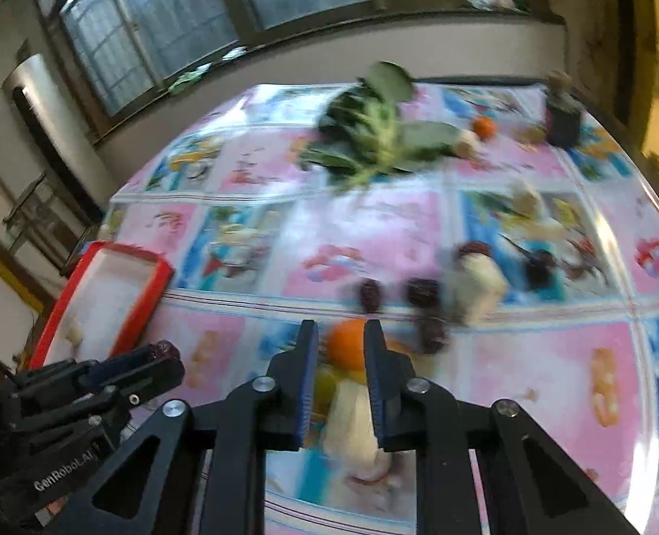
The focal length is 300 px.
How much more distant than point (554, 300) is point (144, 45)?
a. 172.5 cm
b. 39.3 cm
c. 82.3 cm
c. 82.3 cm
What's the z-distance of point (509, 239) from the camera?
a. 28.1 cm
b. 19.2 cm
b. 19.2 cm
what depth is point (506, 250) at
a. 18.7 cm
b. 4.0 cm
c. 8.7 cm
a. 18.7 cm
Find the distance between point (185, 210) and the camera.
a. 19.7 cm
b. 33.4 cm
b. 33.4 cm
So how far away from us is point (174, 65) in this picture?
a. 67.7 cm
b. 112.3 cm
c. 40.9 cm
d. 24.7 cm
b. 112.3 cm
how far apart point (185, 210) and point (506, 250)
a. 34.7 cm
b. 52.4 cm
a. 34.7 cm
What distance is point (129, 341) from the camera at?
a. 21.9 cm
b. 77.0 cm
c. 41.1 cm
a. 21.9 cm
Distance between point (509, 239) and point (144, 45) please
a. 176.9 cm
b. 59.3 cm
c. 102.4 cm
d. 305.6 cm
a. 176.9 cm
